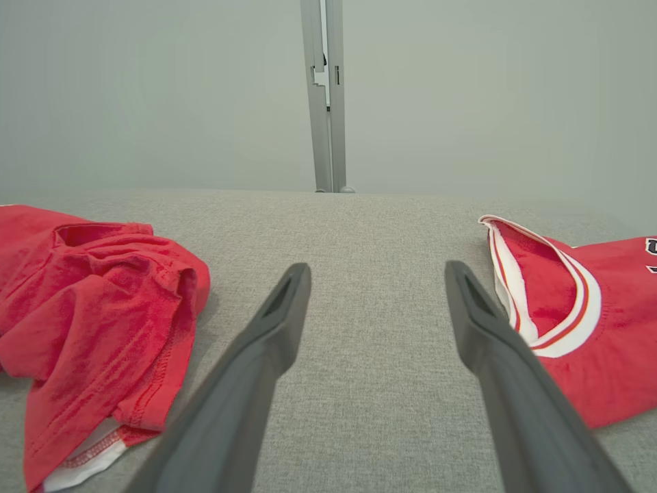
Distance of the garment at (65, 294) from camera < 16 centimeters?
Nope
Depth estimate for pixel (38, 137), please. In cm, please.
86.8 centimeters
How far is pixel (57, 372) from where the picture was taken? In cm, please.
18.6 centimeters
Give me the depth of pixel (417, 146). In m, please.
0.746 meters
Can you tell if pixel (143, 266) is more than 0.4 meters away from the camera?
Nope
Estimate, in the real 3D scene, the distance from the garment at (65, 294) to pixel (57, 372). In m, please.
0.043 meters
